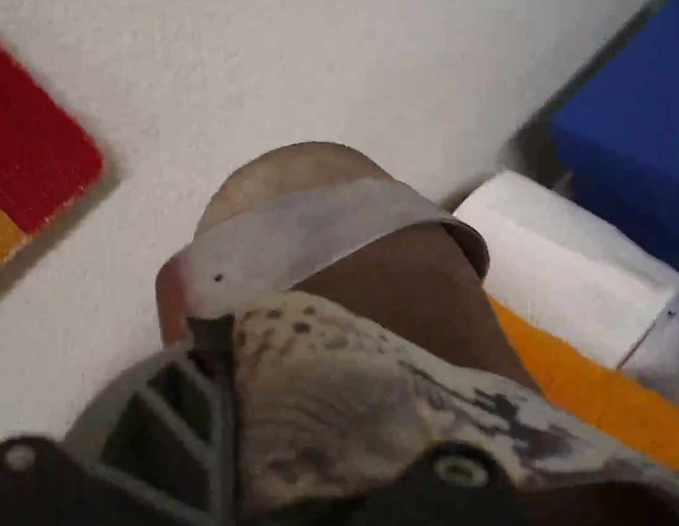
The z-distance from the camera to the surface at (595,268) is 292 mm.
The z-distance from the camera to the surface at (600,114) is 320 mm.
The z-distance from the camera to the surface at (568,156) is 342 mm.
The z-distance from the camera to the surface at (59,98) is 222 mm.
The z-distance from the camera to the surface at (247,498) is 82 mm.
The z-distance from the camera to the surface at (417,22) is 312 mm.
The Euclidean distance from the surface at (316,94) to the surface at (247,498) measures 244 mm.
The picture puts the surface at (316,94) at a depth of 298 mm.
